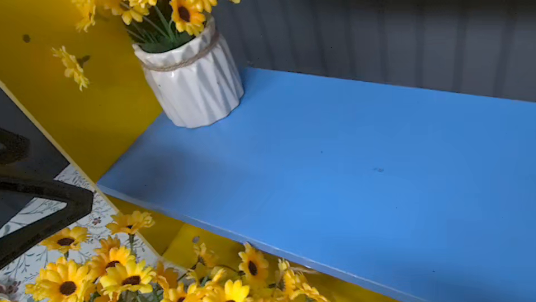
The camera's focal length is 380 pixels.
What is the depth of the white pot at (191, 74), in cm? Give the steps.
True size ≈ 8.6 cm
Opposite edges: (154, 91), (232, 59)
Apparent size = √((232 − 154)² + (91 − 59)²) = 84 px
Distance from the camera = focal length × true size / apparent size = 380 × 8.6 / 84 = 38.9 cm
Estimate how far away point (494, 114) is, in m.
0.347
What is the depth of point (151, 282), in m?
0.293
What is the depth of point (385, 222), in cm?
29.6
